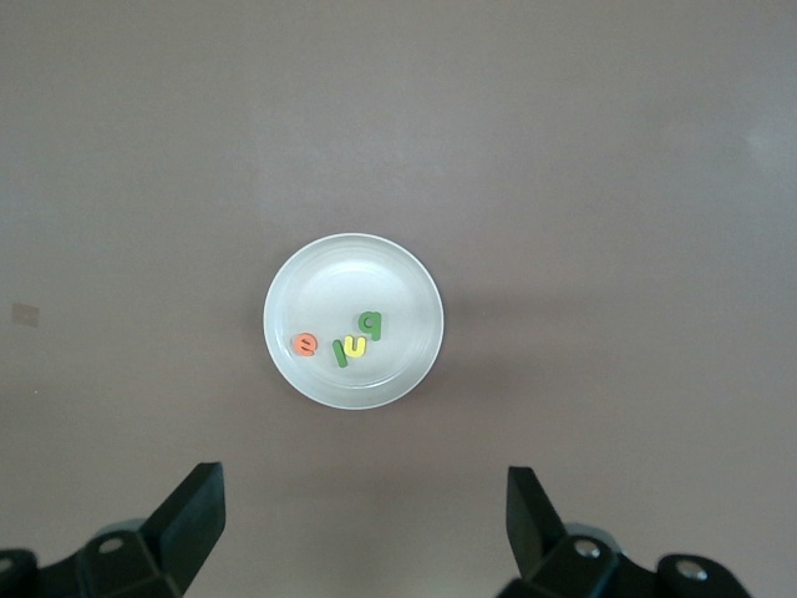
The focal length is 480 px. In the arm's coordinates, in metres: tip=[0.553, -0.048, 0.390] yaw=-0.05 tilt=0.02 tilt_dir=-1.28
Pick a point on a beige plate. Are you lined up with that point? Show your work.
Beige plate: at (360, 280)
Spot straight below the gripper: (386, 308)
Gap right in the image ≈ -0.029 m
Gap up in the image ≈ 0.032 m
Image right, in the arm's axes = (cos(yaw), sin(yaw)) = (cos(-0.05), sin(-0.05)) = (0.999, -0.050)
Image up, in the arm's axes = (-sin(yaw), cos(yaw)) = (0.050, 0.999)
Move = gap right · image right + gap up · image up = -0.029 · (0.999, -0.050) + 0.032 · (0.050, 0.999) = (-0.027, 0.033) m
New position = tip + move = (0.553, -0.048) + (-0.027, 0.033) = (0.526, -0.015) m
Distance to move = √((-0.027)² + 0.033²) = 0.043 m
Lined up (within 0.02 m)? 0.043 ≥ 0.02, so no
